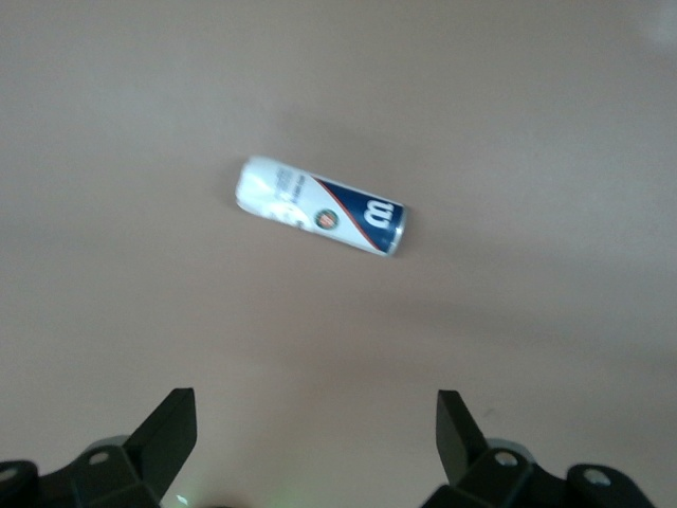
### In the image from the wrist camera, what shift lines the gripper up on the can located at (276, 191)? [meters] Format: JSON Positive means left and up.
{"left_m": 0.071, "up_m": 0.115}

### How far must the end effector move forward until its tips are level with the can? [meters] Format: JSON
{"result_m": 0.354}

